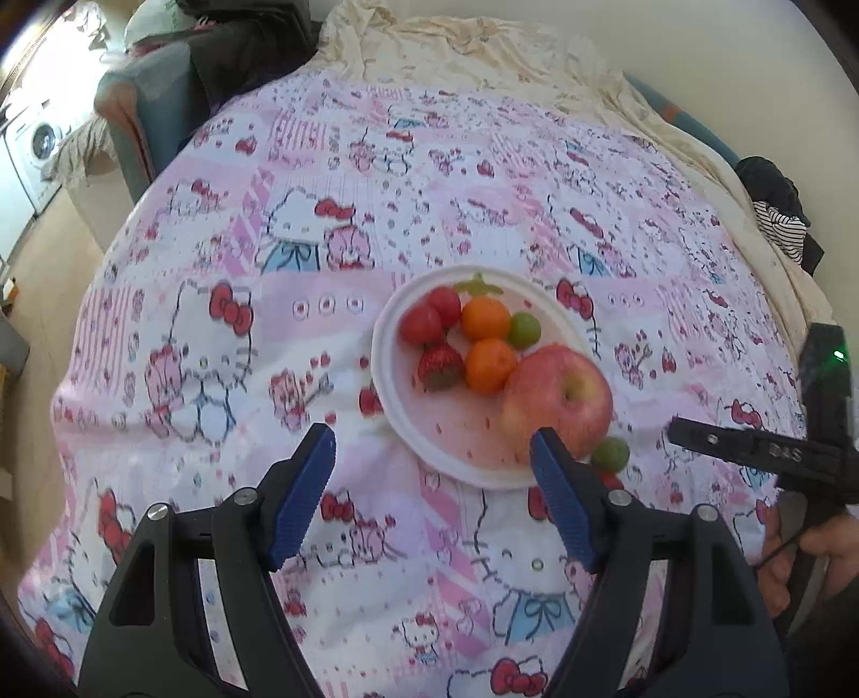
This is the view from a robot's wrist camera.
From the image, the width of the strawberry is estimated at 35 millimetres.
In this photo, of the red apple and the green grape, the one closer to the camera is the red apple.
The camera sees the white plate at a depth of 228 millimetres.
